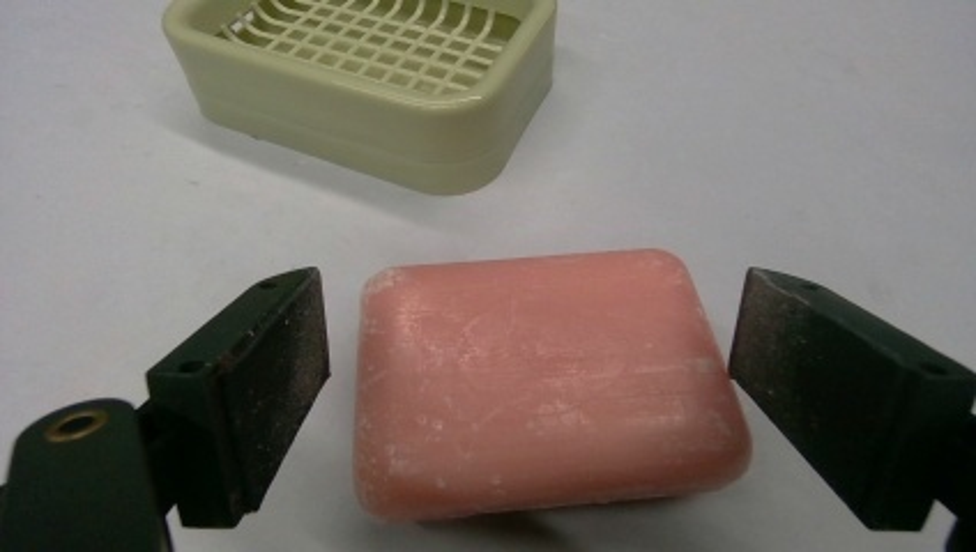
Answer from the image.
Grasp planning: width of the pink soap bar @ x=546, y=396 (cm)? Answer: around 4.6 centimeters
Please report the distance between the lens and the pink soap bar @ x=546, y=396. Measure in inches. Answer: around 3.7 inches
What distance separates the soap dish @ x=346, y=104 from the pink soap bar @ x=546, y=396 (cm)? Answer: around 10.5 centimeters
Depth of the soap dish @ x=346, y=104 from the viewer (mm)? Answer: around 148 millimeters
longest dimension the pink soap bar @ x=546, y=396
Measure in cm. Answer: around 6.6 centimeters
